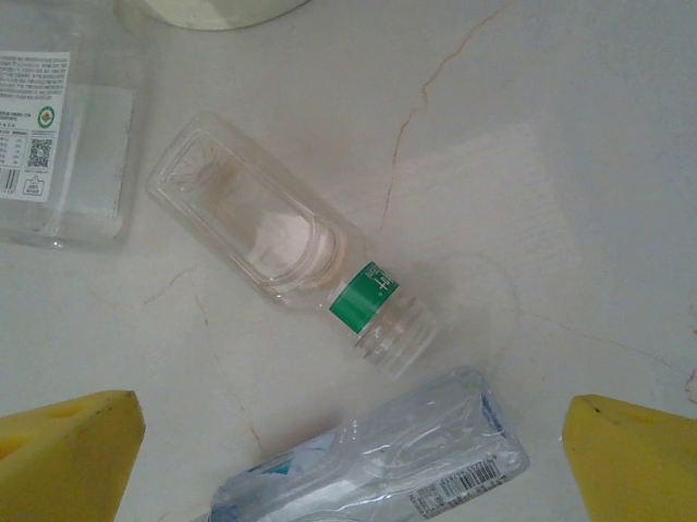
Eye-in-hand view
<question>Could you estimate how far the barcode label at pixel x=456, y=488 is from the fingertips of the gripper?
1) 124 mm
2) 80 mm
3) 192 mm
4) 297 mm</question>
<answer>1</answer>
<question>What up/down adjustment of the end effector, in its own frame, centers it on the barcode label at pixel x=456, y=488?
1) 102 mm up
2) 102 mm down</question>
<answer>2</answer>
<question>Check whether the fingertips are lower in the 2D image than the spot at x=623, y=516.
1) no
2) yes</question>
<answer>1</answer>
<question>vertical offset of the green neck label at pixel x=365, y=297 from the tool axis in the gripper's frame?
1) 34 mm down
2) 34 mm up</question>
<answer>1</answer>
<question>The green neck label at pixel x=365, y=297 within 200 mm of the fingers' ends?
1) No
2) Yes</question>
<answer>2</answer>
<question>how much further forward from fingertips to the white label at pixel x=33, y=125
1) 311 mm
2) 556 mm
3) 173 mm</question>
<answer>3</answer>
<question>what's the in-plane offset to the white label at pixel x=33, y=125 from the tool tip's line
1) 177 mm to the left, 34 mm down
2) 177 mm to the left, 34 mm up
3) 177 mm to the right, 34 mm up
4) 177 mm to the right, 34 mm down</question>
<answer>2</answer>
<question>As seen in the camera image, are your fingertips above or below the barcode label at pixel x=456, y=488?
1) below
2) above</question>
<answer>2</answer>
